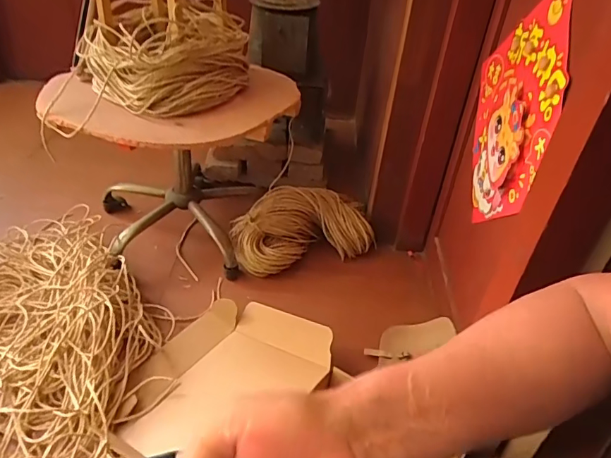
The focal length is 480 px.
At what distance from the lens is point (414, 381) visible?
1.026 ft

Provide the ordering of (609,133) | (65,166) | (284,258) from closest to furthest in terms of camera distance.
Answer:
(609,133), (284,258), (65,166)

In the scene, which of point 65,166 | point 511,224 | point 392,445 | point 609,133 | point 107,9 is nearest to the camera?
point 392,445

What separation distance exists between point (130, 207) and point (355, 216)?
2.030 ft

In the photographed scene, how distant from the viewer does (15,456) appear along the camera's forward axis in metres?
0.76

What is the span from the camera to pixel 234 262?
1.14 m

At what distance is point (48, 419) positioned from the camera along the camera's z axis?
804 mm

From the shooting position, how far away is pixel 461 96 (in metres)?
1.00

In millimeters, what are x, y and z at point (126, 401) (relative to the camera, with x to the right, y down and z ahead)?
(-325, 315, 866)

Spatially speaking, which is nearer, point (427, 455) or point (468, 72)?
point (427, 455)

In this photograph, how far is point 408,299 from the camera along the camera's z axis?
115.6 cm

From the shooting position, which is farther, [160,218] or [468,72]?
[160,218]

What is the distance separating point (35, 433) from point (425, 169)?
0.97 m

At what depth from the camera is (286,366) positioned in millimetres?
929

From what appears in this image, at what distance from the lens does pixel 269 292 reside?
114.3 cm

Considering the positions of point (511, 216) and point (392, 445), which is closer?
point (392, 445)

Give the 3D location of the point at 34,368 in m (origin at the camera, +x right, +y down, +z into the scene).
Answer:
(-0.486, 0.251, 0.853)

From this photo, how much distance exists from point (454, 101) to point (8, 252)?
1075mm

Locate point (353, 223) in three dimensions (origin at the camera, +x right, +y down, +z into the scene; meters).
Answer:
(0.125, -0.016, 1.246)

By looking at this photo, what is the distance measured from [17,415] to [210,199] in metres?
0.64

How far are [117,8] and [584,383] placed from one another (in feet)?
3.75

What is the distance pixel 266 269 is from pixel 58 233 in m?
0.51

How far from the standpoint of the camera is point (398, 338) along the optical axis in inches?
41.35
